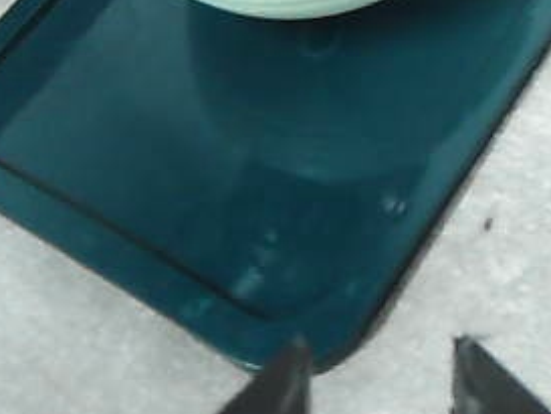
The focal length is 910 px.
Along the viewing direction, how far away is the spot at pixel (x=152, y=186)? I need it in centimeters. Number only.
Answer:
26.9
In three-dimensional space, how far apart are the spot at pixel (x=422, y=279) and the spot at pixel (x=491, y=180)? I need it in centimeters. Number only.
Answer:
3.4
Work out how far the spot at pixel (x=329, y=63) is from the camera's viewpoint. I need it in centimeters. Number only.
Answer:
27.3
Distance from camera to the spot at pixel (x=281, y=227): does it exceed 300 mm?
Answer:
No
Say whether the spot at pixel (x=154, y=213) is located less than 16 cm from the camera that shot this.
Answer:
No
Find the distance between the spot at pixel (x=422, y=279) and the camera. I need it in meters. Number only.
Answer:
0.241
